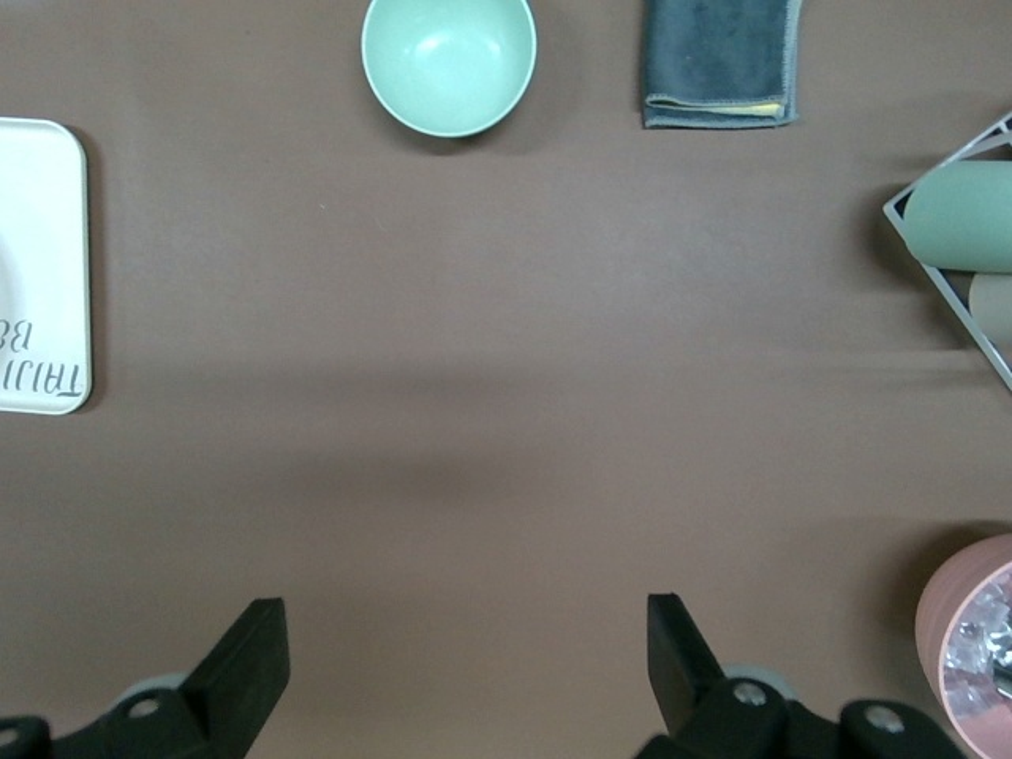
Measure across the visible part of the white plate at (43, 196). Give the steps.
Physical size ≈ 26.6 cm
Edges: (45, 122), (45, 413)
Size in pixels = 413 - 122 = 291 px
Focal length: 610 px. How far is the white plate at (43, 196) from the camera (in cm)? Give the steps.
Distance from the camera = focal length × physical size / size in pixels = 610 × 26.6 / 291 = 55.8 cm
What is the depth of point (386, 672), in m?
0.595
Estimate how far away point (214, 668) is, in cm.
11.5
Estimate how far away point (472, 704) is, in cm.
59.3
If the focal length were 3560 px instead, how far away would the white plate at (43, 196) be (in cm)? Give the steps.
Distance from the camera = focal length × physical size / size in pixels = 3560 × 26.6 / 291 = 325.4 cm
